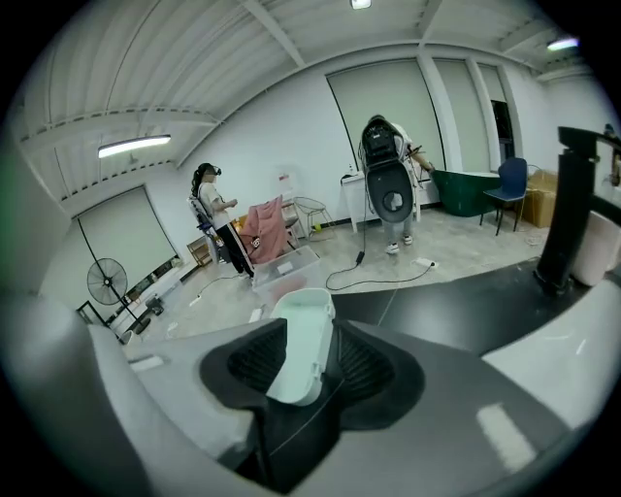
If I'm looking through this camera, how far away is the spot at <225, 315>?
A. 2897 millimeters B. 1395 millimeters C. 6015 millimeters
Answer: B
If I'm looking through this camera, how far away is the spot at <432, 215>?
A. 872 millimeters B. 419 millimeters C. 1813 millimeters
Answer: C
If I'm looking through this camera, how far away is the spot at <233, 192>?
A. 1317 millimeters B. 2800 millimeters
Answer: B
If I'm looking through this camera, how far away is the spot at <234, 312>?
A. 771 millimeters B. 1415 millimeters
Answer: B
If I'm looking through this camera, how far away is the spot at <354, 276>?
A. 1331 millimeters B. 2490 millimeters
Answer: A
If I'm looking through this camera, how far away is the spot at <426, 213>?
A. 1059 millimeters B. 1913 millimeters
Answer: B
